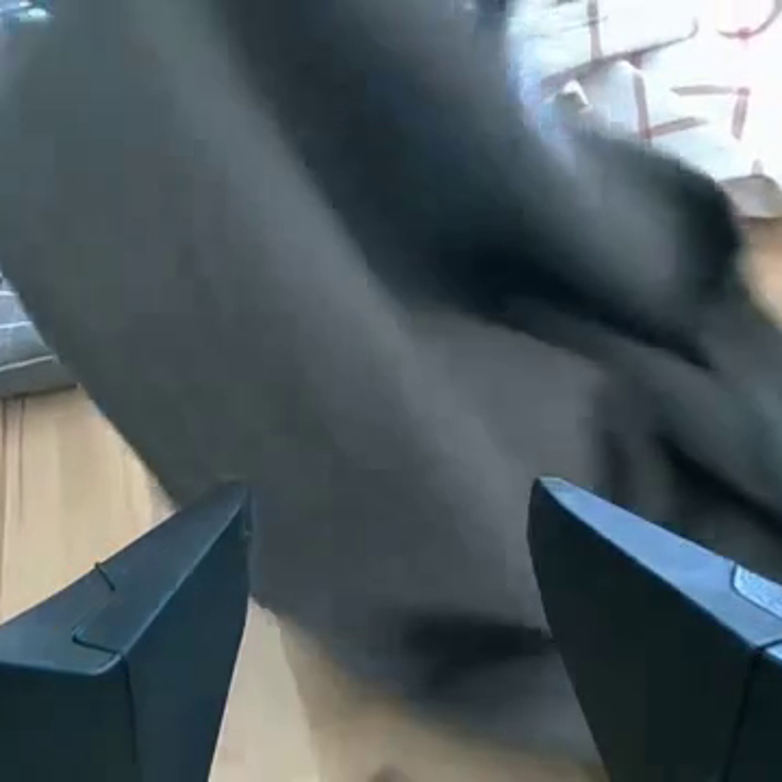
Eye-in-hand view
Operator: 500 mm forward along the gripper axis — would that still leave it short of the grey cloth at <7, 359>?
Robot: nope
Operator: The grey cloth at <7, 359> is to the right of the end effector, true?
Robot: nope
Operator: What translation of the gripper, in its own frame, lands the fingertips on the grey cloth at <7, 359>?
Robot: left 185 mm / down 60 mm / forward 262 mm
